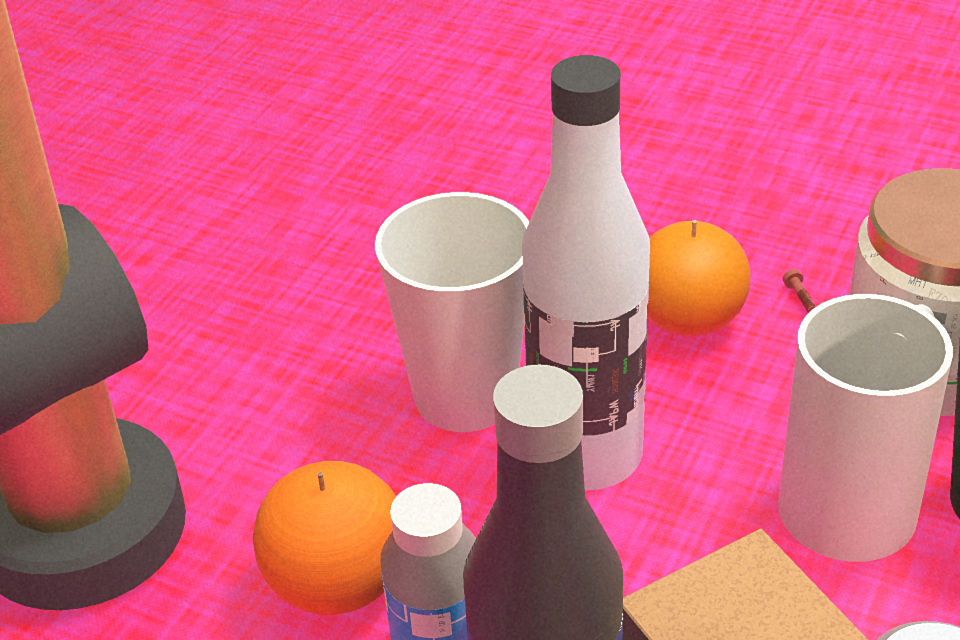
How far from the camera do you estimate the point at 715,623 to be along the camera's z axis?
629mm

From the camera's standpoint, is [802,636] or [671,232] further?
[671,232]

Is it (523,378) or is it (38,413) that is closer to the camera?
(523,378)

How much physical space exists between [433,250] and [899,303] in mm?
244

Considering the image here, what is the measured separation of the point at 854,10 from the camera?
1.141 meters

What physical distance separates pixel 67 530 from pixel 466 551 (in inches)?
8.11

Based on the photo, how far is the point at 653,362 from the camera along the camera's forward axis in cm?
86.8

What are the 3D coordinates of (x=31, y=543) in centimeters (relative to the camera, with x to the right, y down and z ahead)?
(-21.4, 10.6, 74.2)

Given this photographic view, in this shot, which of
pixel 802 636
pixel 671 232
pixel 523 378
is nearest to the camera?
pixel 523 378

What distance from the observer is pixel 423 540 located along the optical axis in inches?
25.70

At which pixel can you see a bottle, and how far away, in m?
[541,524], 0.541 m

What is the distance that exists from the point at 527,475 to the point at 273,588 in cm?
23.8

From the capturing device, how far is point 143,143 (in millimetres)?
1053

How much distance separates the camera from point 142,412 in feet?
2.810

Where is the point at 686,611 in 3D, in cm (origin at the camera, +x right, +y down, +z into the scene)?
(8.4, 11.9, 63.5)

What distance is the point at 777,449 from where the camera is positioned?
2.671 feet

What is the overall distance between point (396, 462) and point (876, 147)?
0.403 m

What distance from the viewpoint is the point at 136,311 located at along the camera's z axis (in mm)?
690
